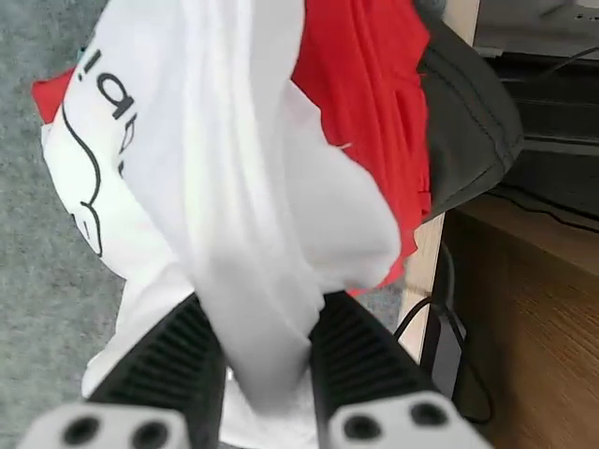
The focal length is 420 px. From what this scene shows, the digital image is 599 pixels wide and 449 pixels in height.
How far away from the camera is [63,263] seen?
26.8 centimetres

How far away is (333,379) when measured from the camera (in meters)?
0.088

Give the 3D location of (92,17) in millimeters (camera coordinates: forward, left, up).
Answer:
(235, 111, 111)

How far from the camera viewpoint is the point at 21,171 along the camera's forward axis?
258mm

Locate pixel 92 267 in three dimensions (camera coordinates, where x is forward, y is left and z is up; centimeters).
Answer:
(26.7, 12.6, -3.0)

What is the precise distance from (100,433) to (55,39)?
239mm

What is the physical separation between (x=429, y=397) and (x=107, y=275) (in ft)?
0.774

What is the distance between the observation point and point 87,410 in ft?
0.245

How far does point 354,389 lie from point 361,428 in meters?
0.011

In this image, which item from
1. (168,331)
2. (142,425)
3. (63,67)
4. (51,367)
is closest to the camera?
(142,425)

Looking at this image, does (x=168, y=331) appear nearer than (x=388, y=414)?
No

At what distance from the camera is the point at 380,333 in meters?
0.099

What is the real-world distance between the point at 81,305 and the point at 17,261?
0.049 m

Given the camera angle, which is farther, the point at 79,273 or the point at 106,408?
the point at 79,273

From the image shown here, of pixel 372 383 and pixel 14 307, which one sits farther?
pixel 14 307

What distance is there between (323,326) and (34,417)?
288mm

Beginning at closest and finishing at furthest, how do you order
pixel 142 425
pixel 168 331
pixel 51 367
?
pixel 142 425, pixel 168 331, pixel 51 367

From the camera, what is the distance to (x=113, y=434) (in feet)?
0.230

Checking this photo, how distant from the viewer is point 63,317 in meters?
0.276

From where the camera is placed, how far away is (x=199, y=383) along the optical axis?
0.087m

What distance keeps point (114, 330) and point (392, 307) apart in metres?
0.176

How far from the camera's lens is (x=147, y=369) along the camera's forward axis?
3.41 inches

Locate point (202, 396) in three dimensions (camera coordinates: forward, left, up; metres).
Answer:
(0.085, 0.018, -0.035)
